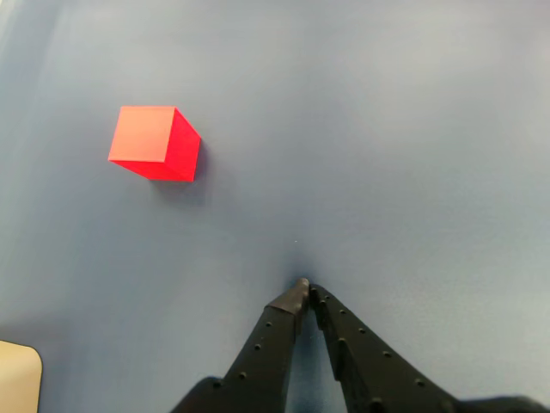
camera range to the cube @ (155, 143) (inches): 5
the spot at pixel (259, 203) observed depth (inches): 6
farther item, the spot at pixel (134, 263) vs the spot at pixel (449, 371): spot at pixel (134, 263)
